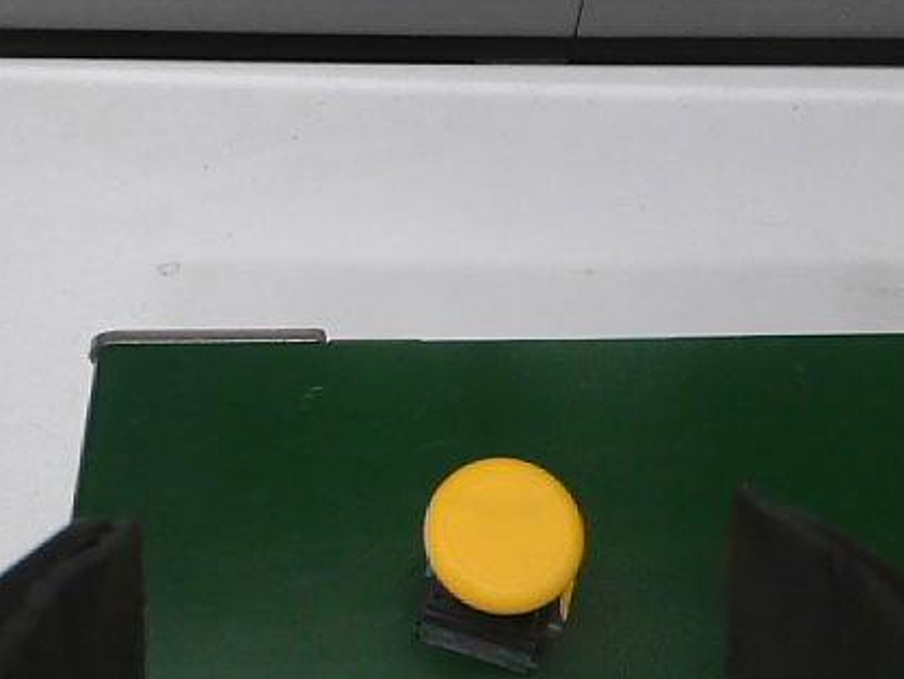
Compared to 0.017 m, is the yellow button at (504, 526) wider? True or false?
true
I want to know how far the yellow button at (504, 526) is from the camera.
Looks like 278 mm.
